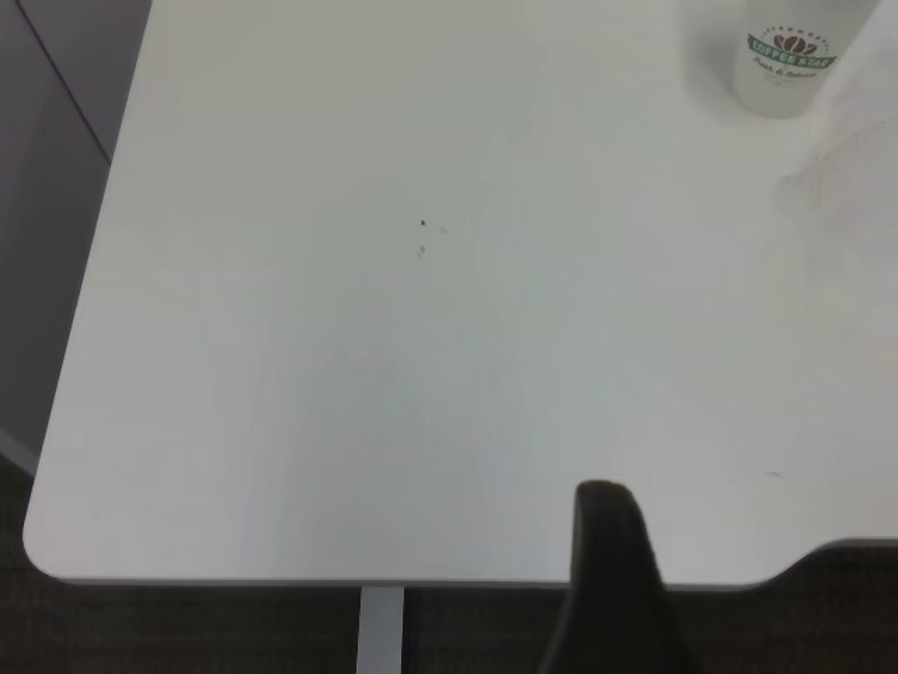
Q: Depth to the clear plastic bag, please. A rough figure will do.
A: 22 in
